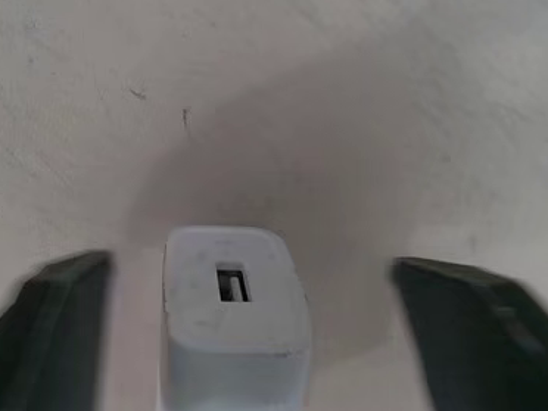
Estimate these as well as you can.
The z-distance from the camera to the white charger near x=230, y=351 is 0.08 metres.
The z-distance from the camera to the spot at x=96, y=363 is 0.09 metres.
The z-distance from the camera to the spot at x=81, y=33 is 0.10 metres.
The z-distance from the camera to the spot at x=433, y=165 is 0.11 metres.
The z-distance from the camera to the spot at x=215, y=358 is 0.08 metres.
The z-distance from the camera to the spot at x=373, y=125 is 0.11 metres.
